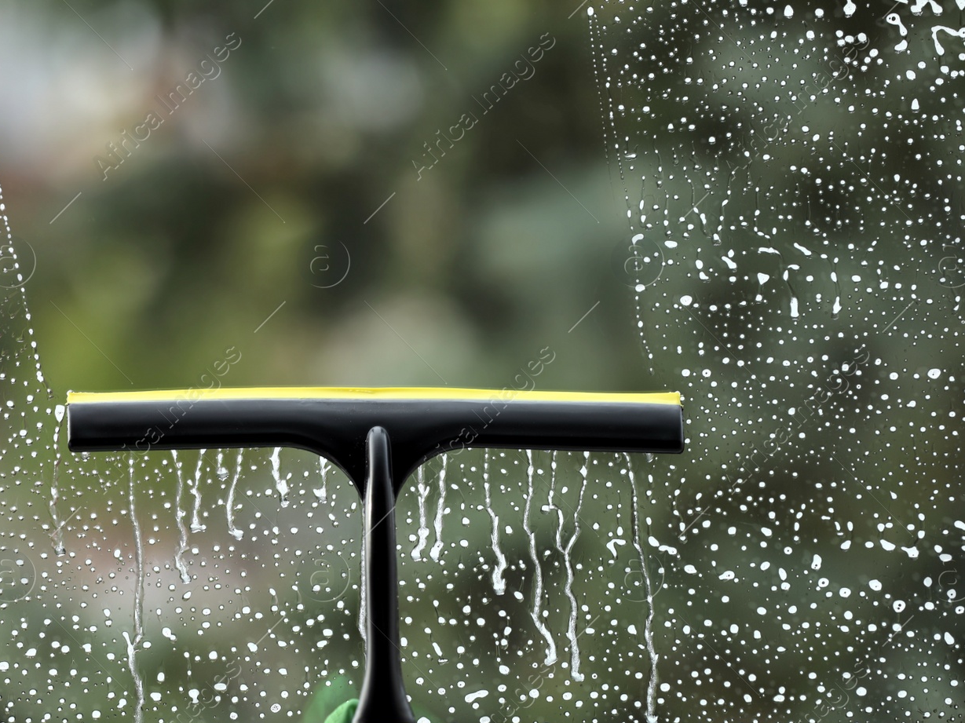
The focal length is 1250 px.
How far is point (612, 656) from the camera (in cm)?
76.4
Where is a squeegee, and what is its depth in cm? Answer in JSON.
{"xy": [379, 469], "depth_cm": 51.7}
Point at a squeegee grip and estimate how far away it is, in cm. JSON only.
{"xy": [381, 621], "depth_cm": 47.8}
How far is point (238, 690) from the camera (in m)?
0.75
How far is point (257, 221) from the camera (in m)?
0.76
